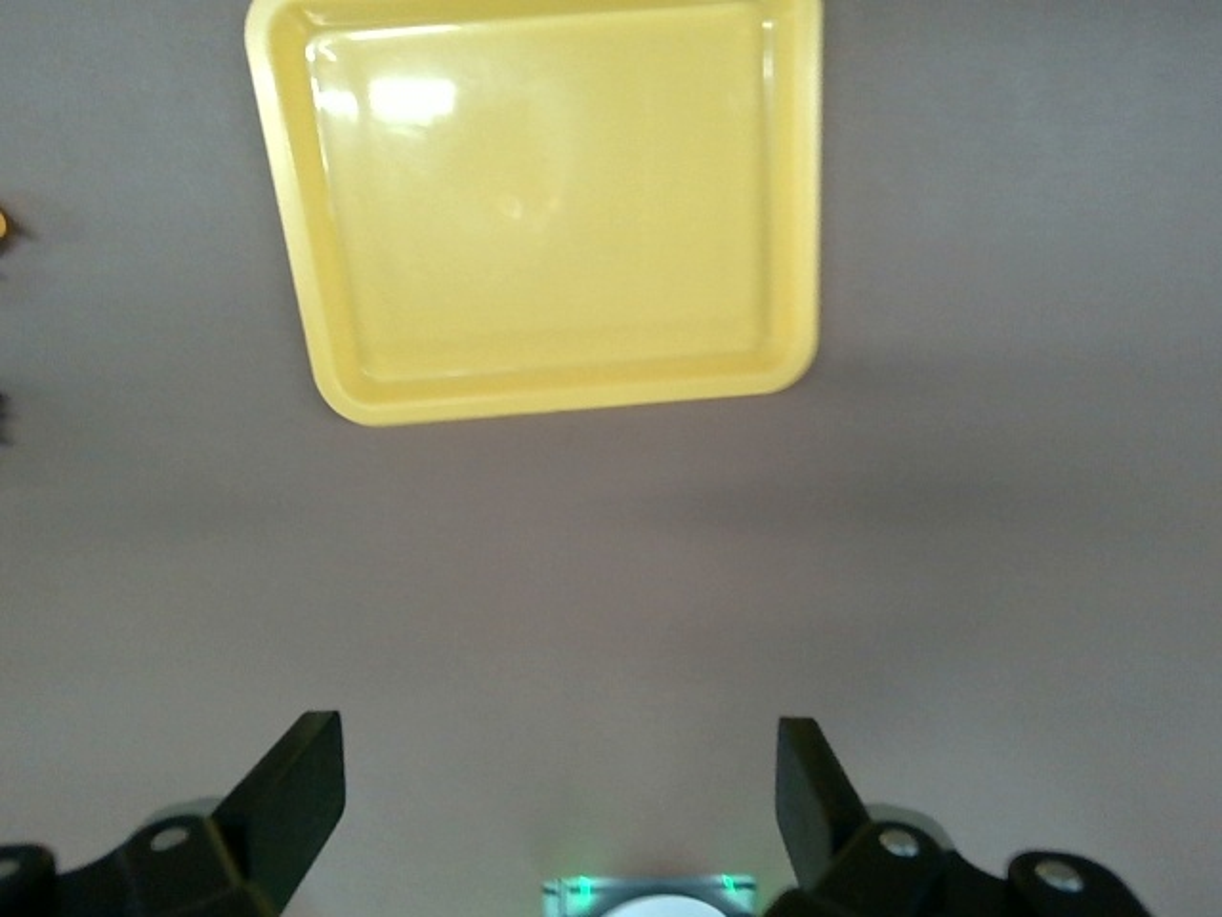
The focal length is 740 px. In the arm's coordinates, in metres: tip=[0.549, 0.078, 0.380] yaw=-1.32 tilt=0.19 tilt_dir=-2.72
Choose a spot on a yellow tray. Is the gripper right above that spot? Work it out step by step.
Yellow tray: pixel (548, 201)
Going straight down, the gripper lands at: (576, 393)
Error right in the image ≈ -0.014 m
Error up in the image ≈ 0.125 m
Image right, in the arm's axes = (cos(yaw), sin(yaw)) = (cos(-1.32), sin(-1.32)) = (0.248, -0.969)
Image up, in the arm's axes = (-sin(yaw), cos(yaw)) = (0.969, 0.248)
Move = error right × image right + error up × image up = -0.014 × (0.248, -0.969) + 0.125 × (0.969, 0.248) = (0.118, 0.045) m
Goal = tip + move = (0.549, 0.078) + (0.118, 0.045) = (0.667, 0.123) m
Distance to move = √(0.118² + 0.045²) = 0.126 m
Lined up (within 0.02 m)? 0.126 ≥ 0.02, so no
